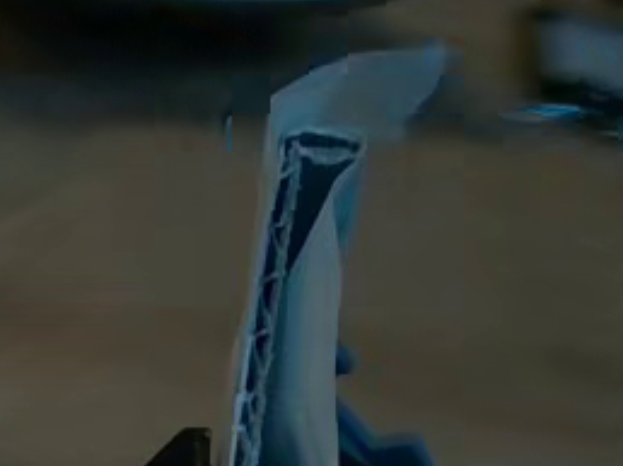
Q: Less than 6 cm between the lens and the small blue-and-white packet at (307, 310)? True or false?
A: false
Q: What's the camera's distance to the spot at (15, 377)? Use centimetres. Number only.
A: 20.3
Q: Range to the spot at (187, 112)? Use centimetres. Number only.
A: 31.8
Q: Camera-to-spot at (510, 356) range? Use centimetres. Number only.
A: 25.8
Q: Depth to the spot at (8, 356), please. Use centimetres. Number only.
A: 20.8
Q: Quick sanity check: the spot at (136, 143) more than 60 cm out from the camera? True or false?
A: false
